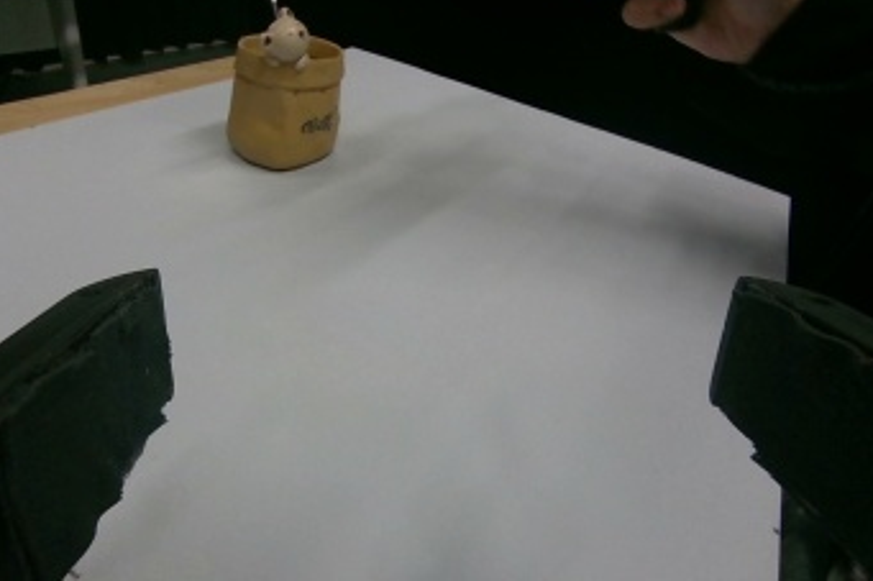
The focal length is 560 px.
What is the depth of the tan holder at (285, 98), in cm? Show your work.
Physical size ≈ 7.4 cm
Edge pixels: (232, 99), (337, 106)
Apparent size = √((337 - 232)² + (106 - 99)²) = 105 px
Distance from the camera = focal length × physical size / apparent size = 560 × 7.4 / 105 = 39.5 cm
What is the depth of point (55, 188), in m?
0.344
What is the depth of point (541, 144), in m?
0.517
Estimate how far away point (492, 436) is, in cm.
23.9
